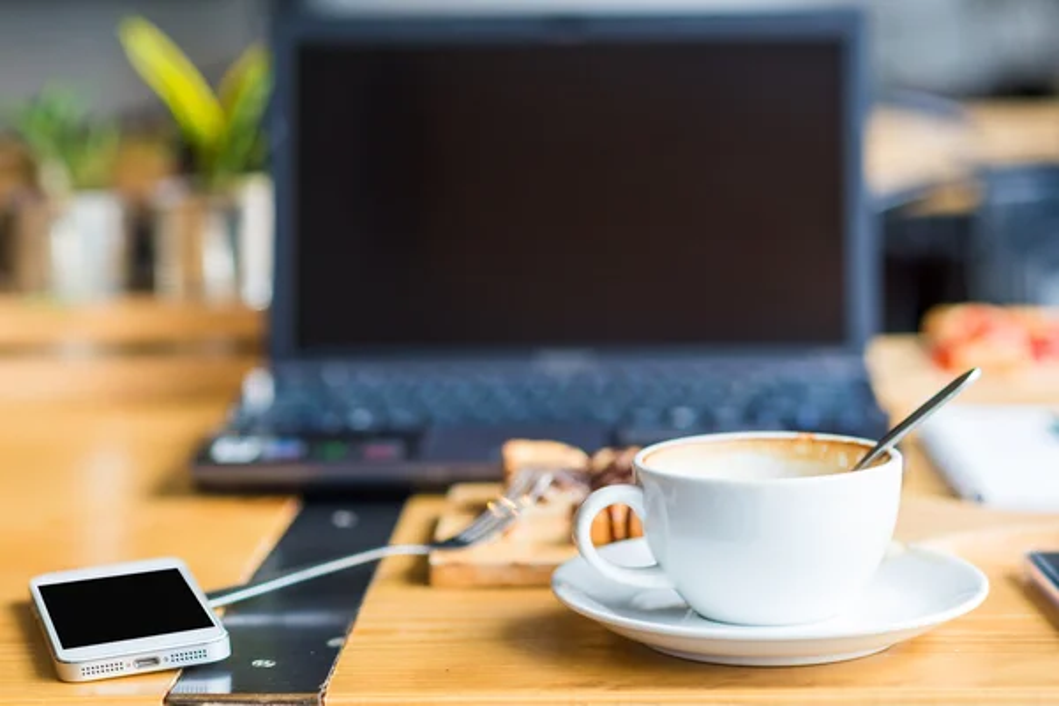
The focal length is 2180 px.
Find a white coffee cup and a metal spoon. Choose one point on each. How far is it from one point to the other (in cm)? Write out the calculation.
White coffee cup: at (754, 525), depth ~ 74.5 cm
Metal spoon: at (918, 417), depth ~ 78.3 cm
Offset in the image plane ~ 7.2 cm
Depth offset = 78.3 - 74.5 = 3.8 cm
Distance = sqrt(offset in the image plane**2 + depth offset**2) = sqrt(7.2**2 + 3.8**2) = 8.1 cm
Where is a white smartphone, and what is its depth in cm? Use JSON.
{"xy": [126, 620], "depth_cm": 78.5}
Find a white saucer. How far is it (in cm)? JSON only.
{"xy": [839, 638], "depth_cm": 73.2}
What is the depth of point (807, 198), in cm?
123.4
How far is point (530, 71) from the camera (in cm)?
125.5
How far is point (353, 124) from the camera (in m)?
1.24
